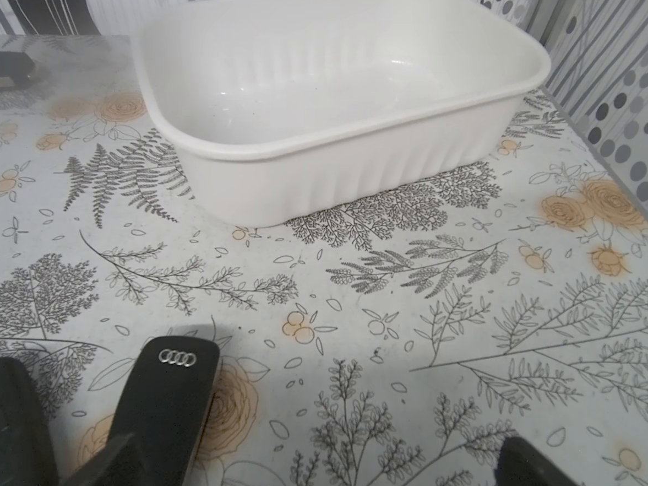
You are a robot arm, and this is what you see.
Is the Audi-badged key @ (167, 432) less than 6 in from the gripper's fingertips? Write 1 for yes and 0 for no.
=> 1
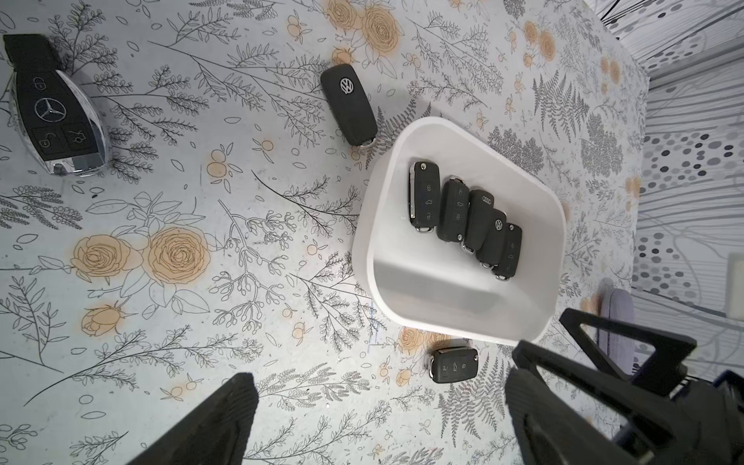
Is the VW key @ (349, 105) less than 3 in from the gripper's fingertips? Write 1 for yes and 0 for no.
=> 0
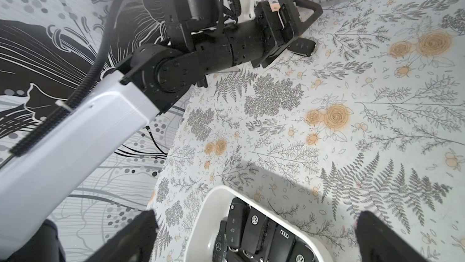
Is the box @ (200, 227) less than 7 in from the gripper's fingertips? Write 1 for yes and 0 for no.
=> 0
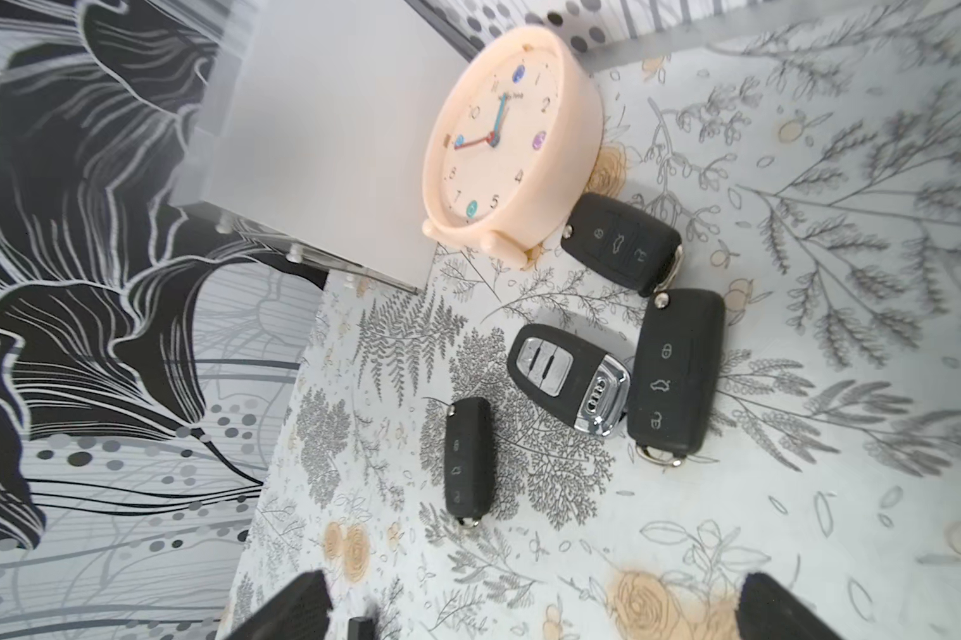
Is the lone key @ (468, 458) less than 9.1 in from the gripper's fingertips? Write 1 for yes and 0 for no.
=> 1
